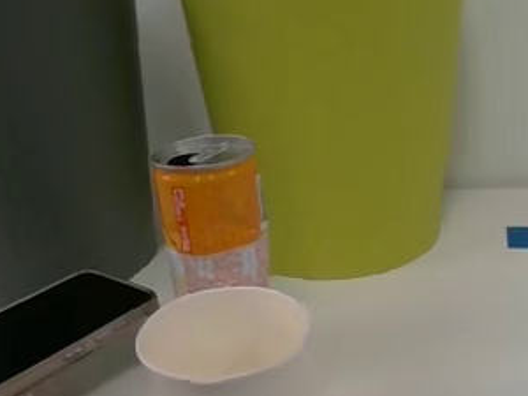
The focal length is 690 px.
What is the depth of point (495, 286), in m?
0.45
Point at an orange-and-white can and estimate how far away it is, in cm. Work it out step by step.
Location: (212, 210)
Edges: (161, 222), (262, 205)
Span in the image = √((262 - 161)² + (222 - 205)²) = 102 px
True span ≈ 5.0 cm
Distance = focal length × true span / span in the image = 690 × 5.0 / 102 = 33.8 cm
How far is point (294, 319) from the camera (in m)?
0.29
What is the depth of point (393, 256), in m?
0.48
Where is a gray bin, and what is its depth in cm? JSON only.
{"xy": [23, 120], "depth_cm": 42.5}
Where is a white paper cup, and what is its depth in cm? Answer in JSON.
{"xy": [231, 382], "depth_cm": 25.4}
